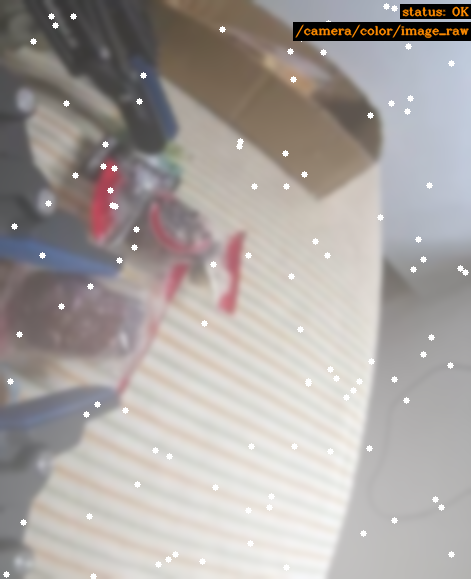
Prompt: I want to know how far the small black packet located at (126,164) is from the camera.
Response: 16.7 cm

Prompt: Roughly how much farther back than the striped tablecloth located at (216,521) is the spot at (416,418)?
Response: 32.4 cm

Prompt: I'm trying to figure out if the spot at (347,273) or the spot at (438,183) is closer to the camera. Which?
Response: the spot at (347,273)

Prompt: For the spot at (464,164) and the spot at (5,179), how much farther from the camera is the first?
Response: 34.7 cm

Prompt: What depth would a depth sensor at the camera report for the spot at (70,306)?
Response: 10.5 cm

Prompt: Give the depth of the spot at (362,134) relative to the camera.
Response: 31.3 cm

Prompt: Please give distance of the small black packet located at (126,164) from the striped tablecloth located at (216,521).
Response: 18.4 cm

